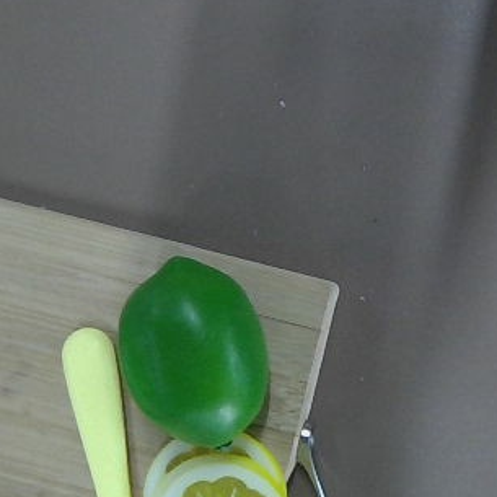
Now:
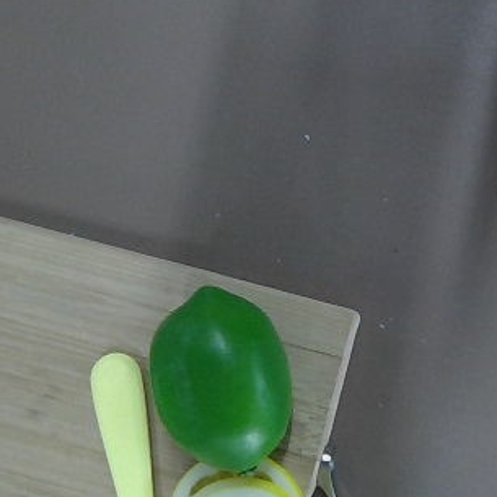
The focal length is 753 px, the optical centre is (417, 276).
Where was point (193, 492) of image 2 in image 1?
[168, 470]
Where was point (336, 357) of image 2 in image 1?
[314, 330]
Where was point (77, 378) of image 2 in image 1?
[49, 355]
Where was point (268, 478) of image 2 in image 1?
[245, 454]
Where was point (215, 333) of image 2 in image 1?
[186, 304]
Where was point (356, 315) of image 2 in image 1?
[334, 287]
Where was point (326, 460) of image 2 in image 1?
[306, 435]
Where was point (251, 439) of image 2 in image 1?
[225, 413]
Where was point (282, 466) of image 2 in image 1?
[260, 442]
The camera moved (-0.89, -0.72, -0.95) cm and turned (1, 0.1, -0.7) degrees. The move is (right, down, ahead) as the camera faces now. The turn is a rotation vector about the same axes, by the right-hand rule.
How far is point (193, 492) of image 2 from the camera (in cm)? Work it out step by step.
In image 1: (168, 470)
Lens distortion: small
Corrected for the turn = (168, 470) rotated by (-1, -0.1, 0.7) degrees = (163, 481)
Disparity in x = 163 - 193 = -30 px
Pixels from centre = 163 - 417 = -254 px
Depth = (focal length × move right - pixels from centre × move ahead) / disparity = (753 × (-0.89) - (-254) × (-0.95)) / (-30) = (-670.17 - 241.3) / (-30) = -911.47 / (-30) = 30.4 cm
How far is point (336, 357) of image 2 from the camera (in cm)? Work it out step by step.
In image 1: (314, 330)
Lens distortion: small
Corrected for the turn = (314, 330) rotated by (-1, -0.1, 0.7) degrees = (312, 342)
Disparity in x = 312 - 336 = -24 px
Pixels from centre = 312 - 417 = -105 px
Depth = (focal length × move right - pixels from centre × move ahead) / disparity = (753 × (-0.89) - (-105) × (-0.95)) / (-24) = (-670.17 - 99.75) / (-24) = -769.92 / (-24) = 32.1 cm
